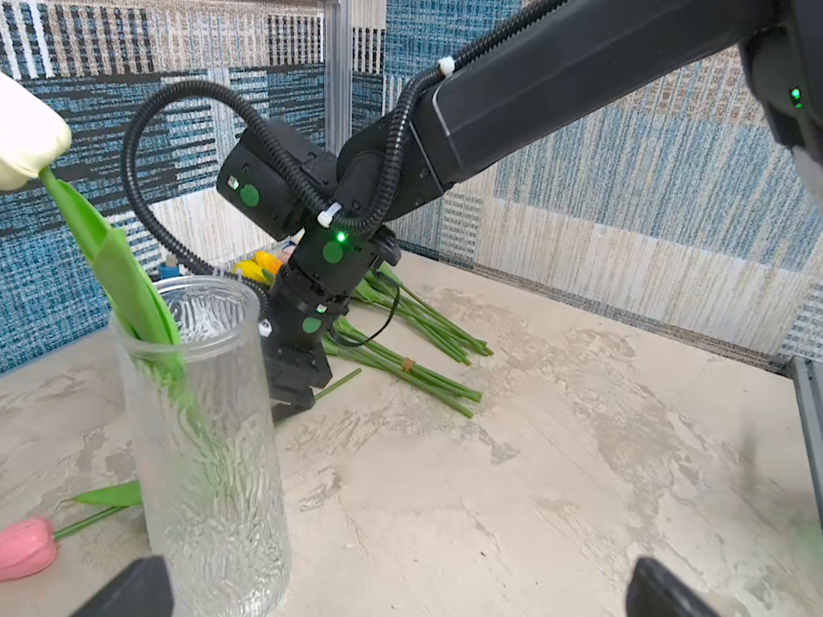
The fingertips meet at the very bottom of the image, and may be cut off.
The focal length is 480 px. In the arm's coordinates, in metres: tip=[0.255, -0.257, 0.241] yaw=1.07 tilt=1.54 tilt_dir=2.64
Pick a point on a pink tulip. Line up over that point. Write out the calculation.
Pink tulip: at (20, 549)
Spot straight below the gripper: below the picture
Offset right in the picture ≈ -0.233 m
Offset up in the picture ≈ 0.151 m
Picture right, in the arm's axes = (cos(yaw), sin(yaw)) = (cos(1.07), sin(1.07)) = (0.480, 0.877)
Picture up, in the arm's axes = (-sin(yaw), cos(yaw)) = (-0.877, 0.480)
Move = offset right × picture right + offset up × picture up = -0.233 × (0.480, 0.877) + 0.151 × (-0.877, 0.480) = (-0.244, -0.132) m
New position = tip + move = (0.255, -0.257) + (-0.244, -0.132) = (0.011, -0.389) m
Distance to move = √((-0.244)² + (-0.132)²) = 0.277 m
Lined up before moving (within 0.02 m)? 0.277 ≥ 0.02, so no
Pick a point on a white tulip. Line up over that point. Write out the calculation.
White tulip: at (6, 135)
Spot straight below the gripper: below the picture
Offset right in the picture ≈ -0.131 m
Offset up in the picture ≈ 0.112 m
Picture right, in the arm's axes = (cos(yaw), sin(yaw)) = (cos(1.07), sin(1.07)) = (0.480, 0.877)
Picture up, in the arm's axes = (-sin(yaw), cos(yaw)) = (-0.877, 0.480)
Move = offset right × picture right + offset up × picture up = -0.131 × (0.480, 0.877) + 0.112 × (-0.877, 0.480) = (-0.161, -0.061) m
New position = tip + move = (0.255, -0.257) + (-0.161, -0.061) = (0.094, -0.318) m
Distance to move = √((-0.161)² + (-0.061)²) = 0.172 m
Lined up before moving (within 0.02 m)? 0.172 ≥ 0.02, so no
